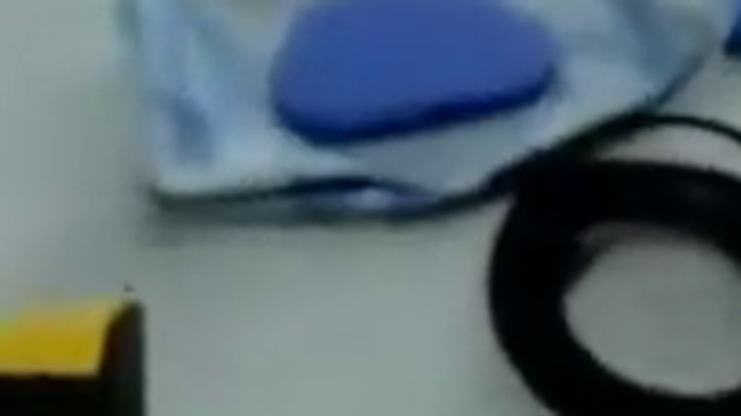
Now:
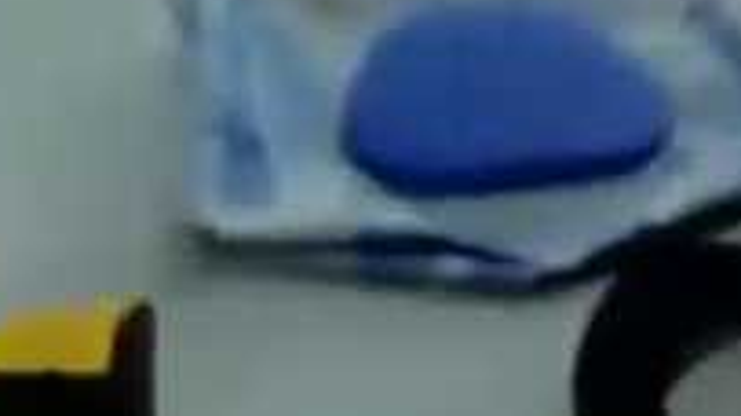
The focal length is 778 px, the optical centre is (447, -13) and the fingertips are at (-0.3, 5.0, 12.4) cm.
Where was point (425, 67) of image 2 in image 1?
[340, 37]
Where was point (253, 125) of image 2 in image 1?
[194, 100]
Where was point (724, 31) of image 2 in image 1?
out of view
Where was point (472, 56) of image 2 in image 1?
[380, 22]
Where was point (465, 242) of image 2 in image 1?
[380, 178]
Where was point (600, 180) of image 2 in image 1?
[496, 114]
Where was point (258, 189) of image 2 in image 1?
[202, 152]
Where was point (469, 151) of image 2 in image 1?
[379, 103]
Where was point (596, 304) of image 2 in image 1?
[501, 221]
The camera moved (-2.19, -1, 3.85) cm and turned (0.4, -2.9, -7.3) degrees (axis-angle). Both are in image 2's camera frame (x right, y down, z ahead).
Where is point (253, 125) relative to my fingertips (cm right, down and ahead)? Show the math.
Match in image 1: (194, 100)
Lens distortion: small
Corrected for the turn = (194, 100) rotated by (-0.4, 2.9, 7.3) degrees = (224, 74)
Parallax in y = 74 - 125 = -51 px
Pixels from centre = 74 - (-13) = 87 px
Depth = (focal length · move down - pixels from centre · move ahead) / parallax = (778 · (-1) - 87 · 3.85) / (-51) = (-778 - 334.95) / (-51) = -1112.95 / (-51) = 21.8 cm
Right of the camera ≈ -5.6 cm
Down from the camera ≈ 4.0 cm
Offset = (right, down, depth) - fingertips = (-5.6, 4.0, 21.8) - (-0.3, 5.0, 12.4) = (-5.3, -1.0, 9.4) cm
Between the fingers? no
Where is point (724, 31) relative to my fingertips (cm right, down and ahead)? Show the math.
Match in image 1: out of view, so can't triangulate
Depth ≈ 28.5 cm
Right of the camera ≈ 10.6 cm
Down from the camera ≈ 1.7 cm
Offset = (right, down, depth) - fingertips = (10.6, 1.7, 28.5) - (-0.3, 5.0, 12.4) = (10.9, -3.3, 16.1) cm
Between the fingers? no
